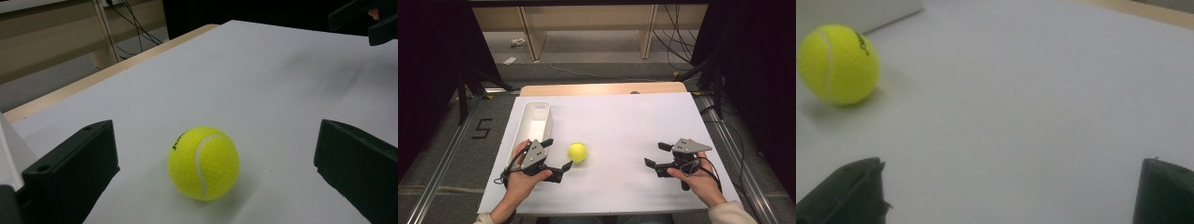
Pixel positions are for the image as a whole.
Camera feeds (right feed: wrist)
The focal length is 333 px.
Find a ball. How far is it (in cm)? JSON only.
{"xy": [839, 64], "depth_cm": 26.2}
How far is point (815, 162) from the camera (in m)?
0.253
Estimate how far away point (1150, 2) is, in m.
2.138
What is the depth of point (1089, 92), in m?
0.293
